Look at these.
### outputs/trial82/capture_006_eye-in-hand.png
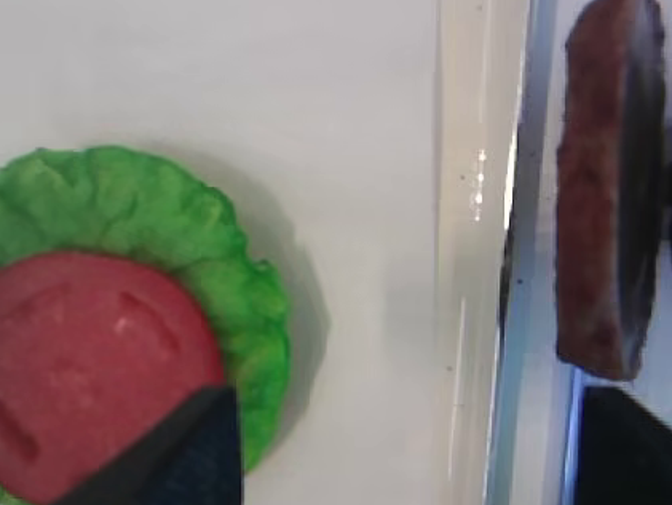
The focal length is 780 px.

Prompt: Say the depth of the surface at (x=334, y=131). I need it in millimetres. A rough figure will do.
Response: approximately 244 mm

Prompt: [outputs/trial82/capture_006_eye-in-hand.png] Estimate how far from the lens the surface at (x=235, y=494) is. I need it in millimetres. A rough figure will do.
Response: approximately 120 mm

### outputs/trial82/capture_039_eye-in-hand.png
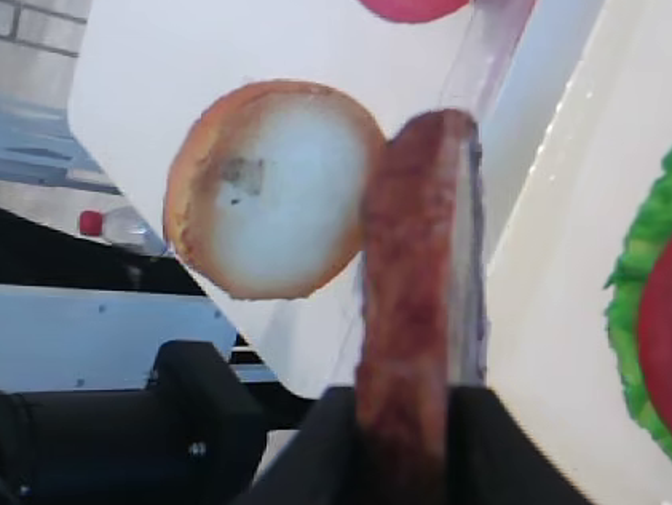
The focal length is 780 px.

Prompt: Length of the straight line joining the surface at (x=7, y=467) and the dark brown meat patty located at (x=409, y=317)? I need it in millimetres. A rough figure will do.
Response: approximately 339 mm

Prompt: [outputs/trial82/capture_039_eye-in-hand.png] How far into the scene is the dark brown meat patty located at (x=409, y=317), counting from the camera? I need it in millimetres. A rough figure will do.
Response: approximately 99 mm

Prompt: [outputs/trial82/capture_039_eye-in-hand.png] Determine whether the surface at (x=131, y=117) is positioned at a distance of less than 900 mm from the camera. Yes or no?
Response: yes

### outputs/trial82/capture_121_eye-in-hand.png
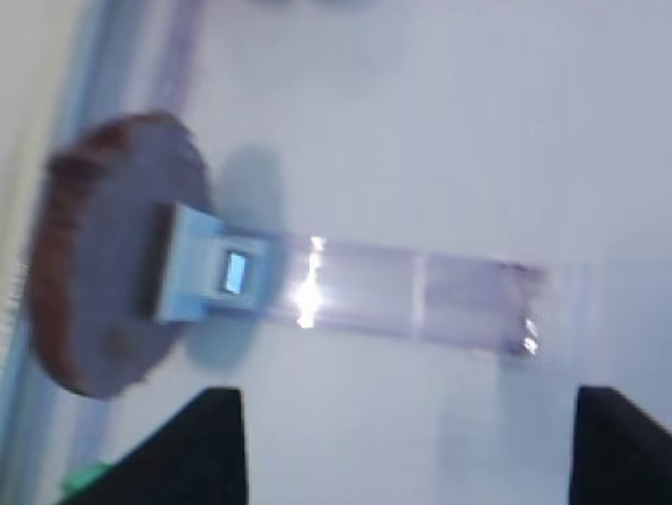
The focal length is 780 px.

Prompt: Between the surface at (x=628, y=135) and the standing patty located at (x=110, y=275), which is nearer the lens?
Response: the standing patty located at (x=110, y=275)

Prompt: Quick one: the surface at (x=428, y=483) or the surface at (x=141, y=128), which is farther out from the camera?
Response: the surface at (x=428, y=483)

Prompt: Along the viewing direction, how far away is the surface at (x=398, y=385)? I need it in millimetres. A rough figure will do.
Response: approximately 281 mm

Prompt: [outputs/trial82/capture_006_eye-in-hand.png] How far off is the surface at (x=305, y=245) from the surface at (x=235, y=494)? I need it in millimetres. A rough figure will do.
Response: approximately 136 mm

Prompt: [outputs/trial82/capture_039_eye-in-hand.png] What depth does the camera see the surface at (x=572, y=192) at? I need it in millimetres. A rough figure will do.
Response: approximately 271 mm

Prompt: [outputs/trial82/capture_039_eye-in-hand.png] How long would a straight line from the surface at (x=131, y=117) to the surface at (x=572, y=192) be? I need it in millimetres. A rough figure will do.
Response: approximately 408 mm

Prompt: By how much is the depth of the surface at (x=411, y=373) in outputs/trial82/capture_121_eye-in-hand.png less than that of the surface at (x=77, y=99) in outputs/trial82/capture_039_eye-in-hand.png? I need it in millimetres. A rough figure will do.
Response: 403 mm

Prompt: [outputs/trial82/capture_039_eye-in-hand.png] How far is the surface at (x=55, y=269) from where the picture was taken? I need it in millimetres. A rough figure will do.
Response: approximately 1044 mm

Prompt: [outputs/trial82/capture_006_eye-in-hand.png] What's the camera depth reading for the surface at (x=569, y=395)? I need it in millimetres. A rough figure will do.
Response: approximately 242 mm

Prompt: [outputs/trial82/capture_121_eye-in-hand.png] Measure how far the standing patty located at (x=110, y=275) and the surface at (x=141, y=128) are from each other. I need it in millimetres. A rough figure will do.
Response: approximately 43 mm

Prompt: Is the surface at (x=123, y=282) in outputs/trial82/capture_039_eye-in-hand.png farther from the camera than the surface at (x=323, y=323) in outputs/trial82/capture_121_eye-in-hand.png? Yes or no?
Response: yes

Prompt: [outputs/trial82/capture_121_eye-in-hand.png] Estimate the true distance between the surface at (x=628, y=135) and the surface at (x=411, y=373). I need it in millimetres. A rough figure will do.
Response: approximately 116 mm

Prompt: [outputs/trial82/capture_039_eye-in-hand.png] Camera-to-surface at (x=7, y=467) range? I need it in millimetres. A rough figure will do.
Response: approximately 382 mm

